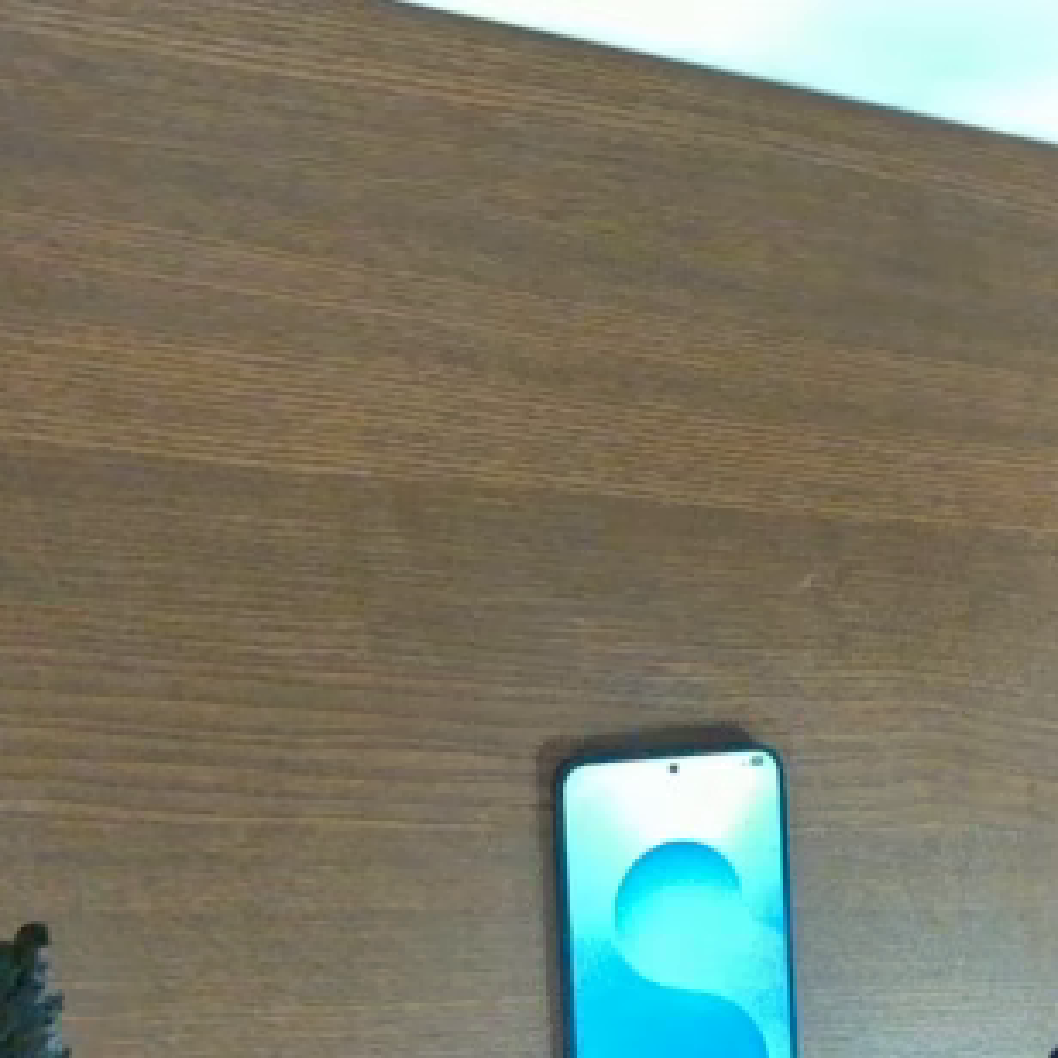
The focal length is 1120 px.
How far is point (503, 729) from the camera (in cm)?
34.6
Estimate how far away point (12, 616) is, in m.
0.307
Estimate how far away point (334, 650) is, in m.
0.332
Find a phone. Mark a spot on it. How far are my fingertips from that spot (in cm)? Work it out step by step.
Where the fingertips would meet: pixel (575, 1015), depth: about 9.5 cm
Phone: pixel (671, 812), depth: about 34.9 cm
Forward = object depth - fingertip depth = 34.9 - 9.5 = 25.4 cm
Right of the fingertips: about 2.8 cm
Down from the fingertips: about 2.6 cm
Distance = sqrt(forward^2 + right^2 + down^2) = sqrt(25.4^2 + 2.8^2 + 2.6^2) = 25.7 cm
